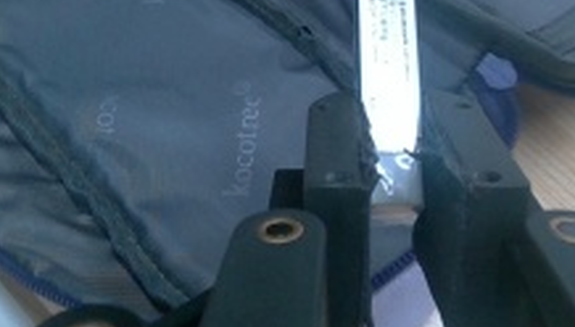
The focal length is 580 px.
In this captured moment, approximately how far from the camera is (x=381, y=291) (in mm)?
128

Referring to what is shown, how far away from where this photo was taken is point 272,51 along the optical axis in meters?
0.217

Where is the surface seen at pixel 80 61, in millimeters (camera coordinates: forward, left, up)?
(219, 77, 38)

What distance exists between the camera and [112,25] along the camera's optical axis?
226 millimetres

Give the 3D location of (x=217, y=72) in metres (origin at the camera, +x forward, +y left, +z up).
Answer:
(0.214, 0.026, 0.034)

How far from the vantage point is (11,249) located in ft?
0.558

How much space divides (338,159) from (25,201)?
0.136m

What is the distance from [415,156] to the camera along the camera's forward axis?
97 mm

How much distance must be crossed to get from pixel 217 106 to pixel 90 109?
4.4 centimetres

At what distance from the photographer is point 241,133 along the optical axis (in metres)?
0.202

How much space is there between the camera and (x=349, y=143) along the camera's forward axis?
0.292 feet

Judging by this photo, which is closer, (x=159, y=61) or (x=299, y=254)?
(x=299, y=254)

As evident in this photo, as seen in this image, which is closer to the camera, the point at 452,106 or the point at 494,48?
the point at 452,106

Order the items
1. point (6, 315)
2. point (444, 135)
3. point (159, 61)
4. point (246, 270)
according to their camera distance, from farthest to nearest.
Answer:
1. point (159, 61)
2. point (6, 315)
3. point (444, 135)
4. point (246, 270)

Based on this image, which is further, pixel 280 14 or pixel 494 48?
pixel 280 14

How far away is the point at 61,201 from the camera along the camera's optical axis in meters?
0.193

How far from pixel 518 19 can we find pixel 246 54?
99mm

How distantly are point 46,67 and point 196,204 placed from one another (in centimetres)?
8.2

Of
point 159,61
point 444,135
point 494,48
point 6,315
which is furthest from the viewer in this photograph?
point 159,61

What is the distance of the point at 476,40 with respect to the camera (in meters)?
0.174

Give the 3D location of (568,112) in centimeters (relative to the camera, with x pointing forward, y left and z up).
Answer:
(20.3, -10.4, 1.9)

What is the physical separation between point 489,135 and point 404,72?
0.024m

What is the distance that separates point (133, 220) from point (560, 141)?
0.489ft
